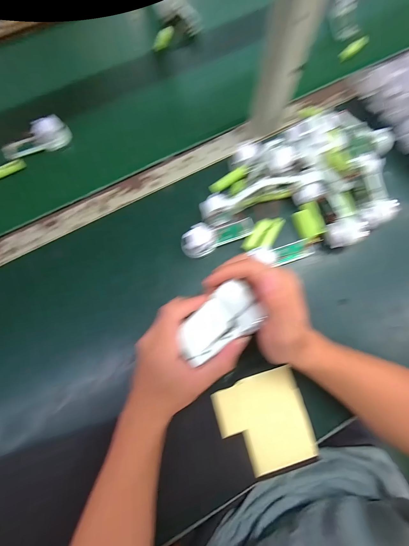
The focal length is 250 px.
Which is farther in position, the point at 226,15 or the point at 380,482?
the point at 226,15

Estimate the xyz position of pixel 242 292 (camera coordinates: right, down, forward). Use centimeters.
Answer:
(3.8, 2.0, 24.5)

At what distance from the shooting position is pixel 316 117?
0.353 metres

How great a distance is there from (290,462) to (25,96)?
85.9 centimetres

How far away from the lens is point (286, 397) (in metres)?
0.306

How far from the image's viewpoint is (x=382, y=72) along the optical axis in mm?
372

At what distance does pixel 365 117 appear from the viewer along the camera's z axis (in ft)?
1.334

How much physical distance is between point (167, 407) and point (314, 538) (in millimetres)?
223

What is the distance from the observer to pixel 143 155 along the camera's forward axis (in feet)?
1.881

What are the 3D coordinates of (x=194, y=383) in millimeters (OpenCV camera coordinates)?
(-10, 108, 241)

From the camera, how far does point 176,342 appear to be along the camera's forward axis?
0.770 ft

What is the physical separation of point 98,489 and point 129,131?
1.995ft

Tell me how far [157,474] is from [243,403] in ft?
0.386

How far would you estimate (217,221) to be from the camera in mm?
341

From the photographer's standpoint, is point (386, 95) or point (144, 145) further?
point (144, 145)

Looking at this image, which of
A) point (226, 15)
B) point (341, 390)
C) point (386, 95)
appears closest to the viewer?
point (341, 390)

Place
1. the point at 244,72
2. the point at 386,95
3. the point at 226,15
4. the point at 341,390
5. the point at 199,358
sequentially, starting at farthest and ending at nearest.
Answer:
the point at 244,72 > the point at 226,15 > the point at 386,95 > the point at 341,390 > the point at 199,358

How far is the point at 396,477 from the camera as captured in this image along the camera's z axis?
0.367m

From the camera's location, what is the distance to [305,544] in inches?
10.47

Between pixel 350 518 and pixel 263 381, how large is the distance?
17.0 centimetres

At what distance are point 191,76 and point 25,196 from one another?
0.422 meters

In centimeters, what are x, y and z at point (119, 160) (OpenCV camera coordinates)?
(-19.1, -25.4, 55.2)

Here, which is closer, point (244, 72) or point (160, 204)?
point (160, 204)
